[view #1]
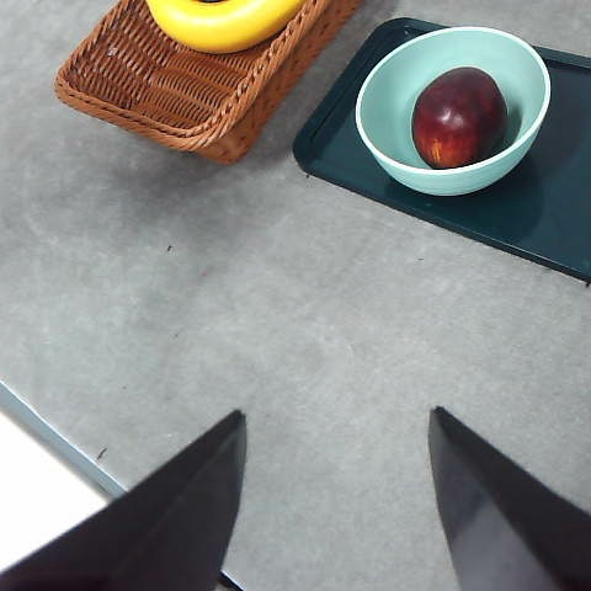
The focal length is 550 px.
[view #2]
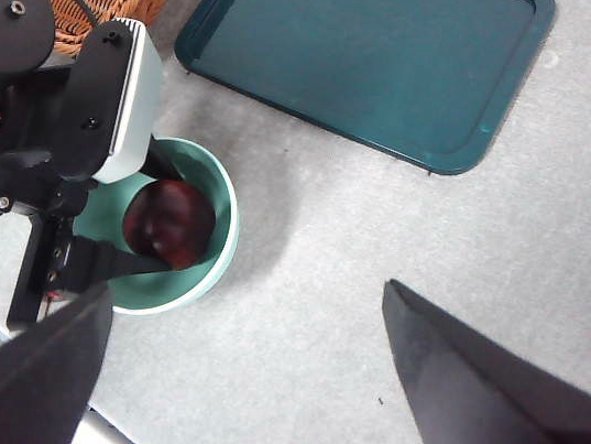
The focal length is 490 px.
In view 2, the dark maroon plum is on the left.
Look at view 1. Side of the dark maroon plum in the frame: right.
